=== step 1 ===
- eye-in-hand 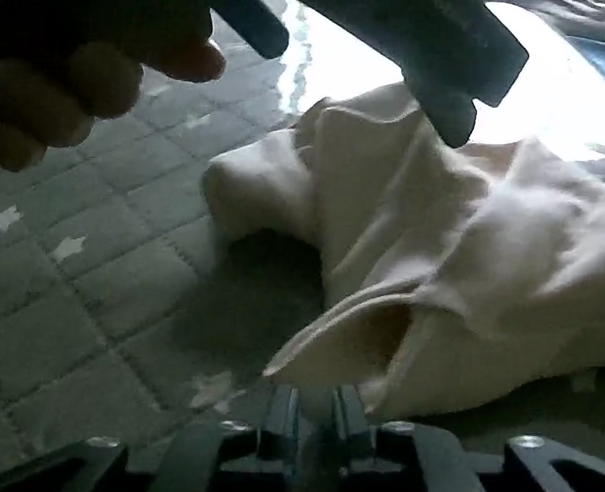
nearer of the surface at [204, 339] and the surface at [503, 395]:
The surface at [503, 395]
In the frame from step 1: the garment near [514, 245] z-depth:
8.3 inches
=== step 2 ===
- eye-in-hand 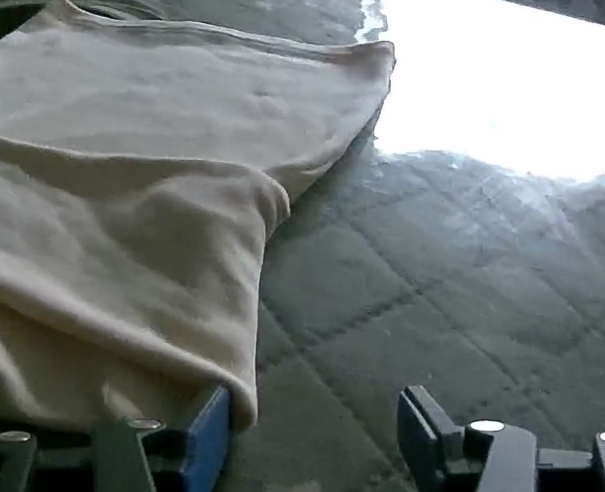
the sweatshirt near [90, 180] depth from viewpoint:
9.4 inches
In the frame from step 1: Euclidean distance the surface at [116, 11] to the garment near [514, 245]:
6.2 inches
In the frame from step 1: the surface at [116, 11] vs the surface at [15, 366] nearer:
The surface at [116, 11]
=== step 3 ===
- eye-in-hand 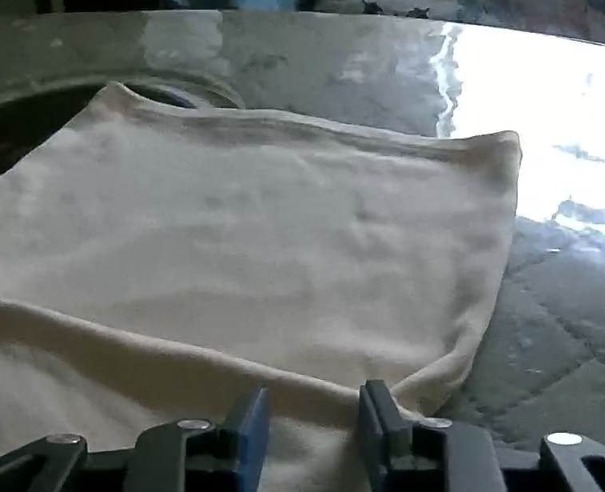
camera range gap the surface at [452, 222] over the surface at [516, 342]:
2.0 inches
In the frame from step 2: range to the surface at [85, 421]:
6.2 inches
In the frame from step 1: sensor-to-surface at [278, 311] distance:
10.1 inches
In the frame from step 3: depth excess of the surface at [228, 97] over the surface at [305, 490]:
10.8 inches
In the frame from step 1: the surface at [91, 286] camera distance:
10.6 inches
